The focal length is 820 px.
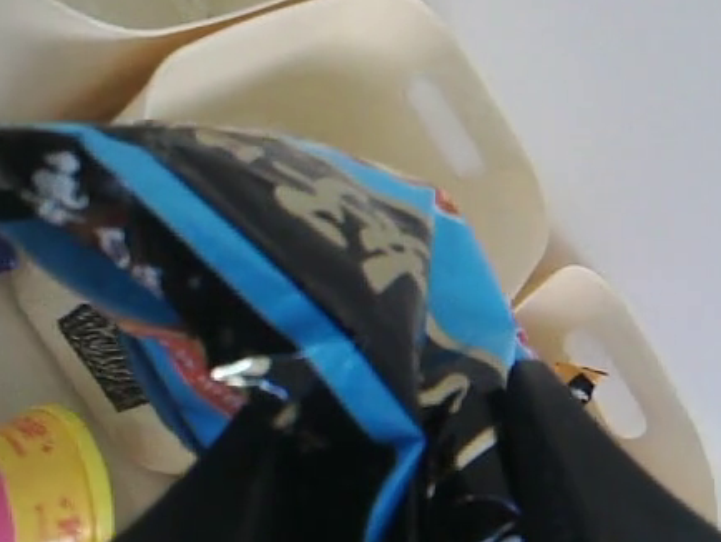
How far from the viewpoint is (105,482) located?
32.9cm

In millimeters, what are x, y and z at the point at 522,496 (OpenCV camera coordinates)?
(16, 22, 83)

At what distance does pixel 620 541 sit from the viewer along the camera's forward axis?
0.07m

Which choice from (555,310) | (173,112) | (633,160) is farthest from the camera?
(555,310)

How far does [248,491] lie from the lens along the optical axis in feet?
0.26

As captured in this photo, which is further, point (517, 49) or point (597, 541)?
point (517, 49)

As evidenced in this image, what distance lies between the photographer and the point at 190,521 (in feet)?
0.24

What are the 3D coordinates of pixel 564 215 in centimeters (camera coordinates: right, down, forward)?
(12.7, -3.4, 50.3)

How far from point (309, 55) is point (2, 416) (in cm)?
24.3

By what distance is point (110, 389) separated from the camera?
37.8 cm

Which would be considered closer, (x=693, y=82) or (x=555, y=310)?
(x=693, y=82)

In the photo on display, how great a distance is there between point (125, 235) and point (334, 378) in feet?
0.08

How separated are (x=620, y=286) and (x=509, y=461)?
1.436 ft

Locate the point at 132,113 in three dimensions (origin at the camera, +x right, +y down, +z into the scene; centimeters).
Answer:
(-8.5, -5.9, 31.0)

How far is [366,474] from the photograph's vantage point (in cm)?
8.6

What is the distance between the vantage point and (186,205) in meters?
0.08

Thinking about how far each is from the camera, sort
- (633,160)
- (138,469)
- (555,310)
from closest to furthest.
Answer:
(138,469) < (633,160) < (555,310)

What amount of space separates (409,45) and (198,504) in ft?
1.46

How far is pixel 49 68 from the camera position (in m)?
0.33

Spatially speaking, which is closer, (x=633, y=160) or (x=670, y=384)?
(x=633, y=160)

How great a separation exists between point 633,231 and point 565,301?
0.193 ft

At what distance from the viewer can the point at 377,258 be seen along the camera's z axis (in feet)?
0.33

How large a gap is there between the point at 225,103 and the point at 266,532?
15.13 inches
